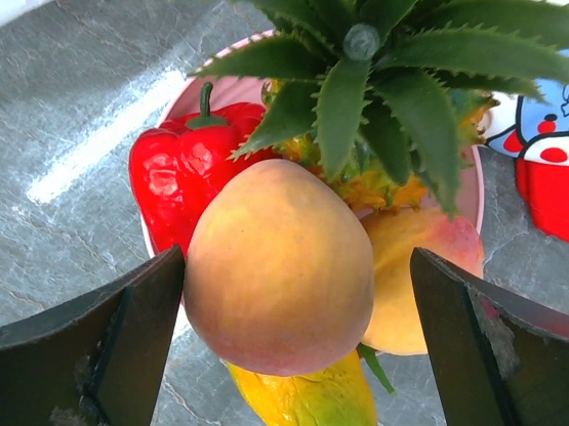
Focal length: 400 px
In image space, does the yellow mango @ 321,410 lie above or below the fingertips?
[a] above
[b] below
b
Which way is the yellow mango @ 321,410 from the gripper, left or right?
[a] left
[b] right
b
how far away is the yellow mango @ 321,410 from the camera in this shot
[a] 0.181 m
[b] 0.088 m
a
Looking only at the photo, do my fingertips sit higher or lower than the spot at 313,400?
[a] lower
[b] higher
b
